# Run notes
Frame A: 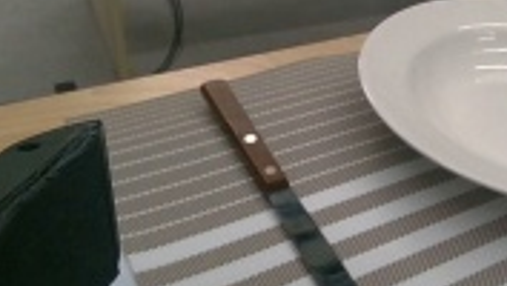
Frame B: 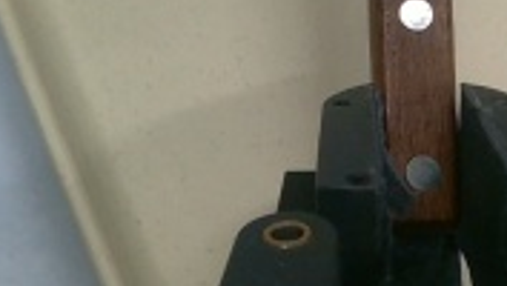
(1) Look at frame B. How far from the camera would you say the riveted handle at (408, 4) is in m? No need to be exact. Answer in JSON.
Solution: {"value_m": 0.09}
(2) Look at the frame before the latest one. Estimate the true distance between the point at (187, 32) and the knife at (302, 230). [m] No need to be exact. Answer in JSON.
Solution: {"value_m": 1.65}
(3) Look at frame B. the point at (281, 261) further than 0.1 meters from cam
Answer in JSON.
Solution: {"value": false}
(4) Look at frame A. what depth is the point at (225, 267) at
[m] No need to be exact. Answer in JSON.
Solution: {"value_m": 0.28}
